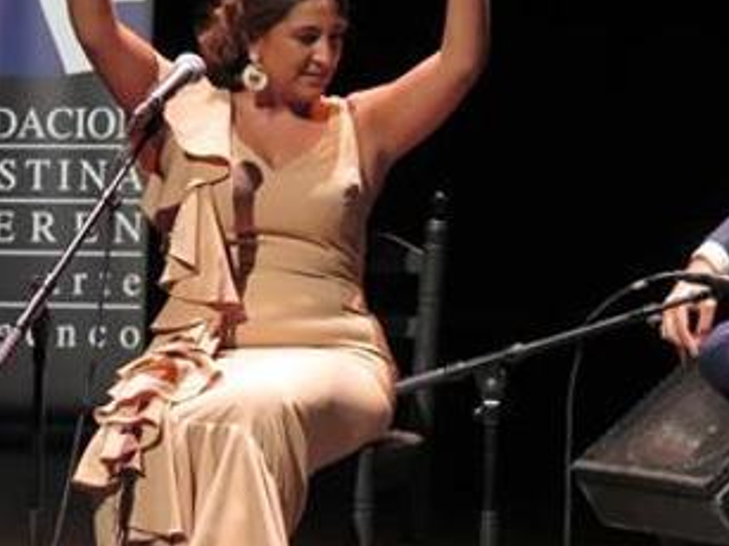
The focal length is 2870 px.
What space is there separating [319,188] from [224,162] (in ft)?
0.63

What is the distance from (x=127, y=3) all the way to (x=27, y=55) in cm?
55

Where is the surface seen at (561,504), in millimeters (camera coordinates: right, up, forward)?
(661, -777, 9624)

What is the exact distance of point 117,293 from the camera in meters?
8.55

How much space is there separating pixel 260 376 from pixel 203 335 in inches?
7.3

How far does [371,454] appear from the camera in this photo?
5.50 m

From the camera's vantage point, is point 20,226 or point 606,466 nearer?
point 606,466

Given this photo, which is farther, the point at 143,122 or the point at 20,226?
the point at 20,226

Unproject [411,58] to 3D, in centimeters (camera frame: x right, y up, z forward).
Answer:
(23, 104, 1392)

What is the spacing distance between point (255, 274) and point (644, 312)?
1.03 metres

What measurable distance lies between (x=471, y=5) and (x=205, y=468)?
1.03m

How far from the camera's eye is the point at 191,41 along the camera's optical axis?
1362 centimetres

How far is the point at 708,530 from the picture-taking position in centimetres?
534

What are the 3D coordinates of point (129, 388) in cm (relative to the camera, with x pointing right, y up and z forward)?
(-43, -21, 525)

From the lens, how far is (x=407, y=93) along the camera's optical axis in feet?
18.2

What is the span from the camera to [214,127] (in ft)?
18.0

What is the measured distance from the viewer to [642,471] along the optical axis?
549 cm

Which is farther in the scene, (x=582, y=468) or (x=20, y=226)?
(x=20, y=226)

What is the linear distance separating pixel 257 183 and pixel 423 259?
0.41m

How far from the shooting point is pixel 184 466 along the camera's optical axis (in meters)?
5.17

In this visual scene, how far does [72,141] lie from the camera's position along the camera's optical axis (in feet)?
28.1
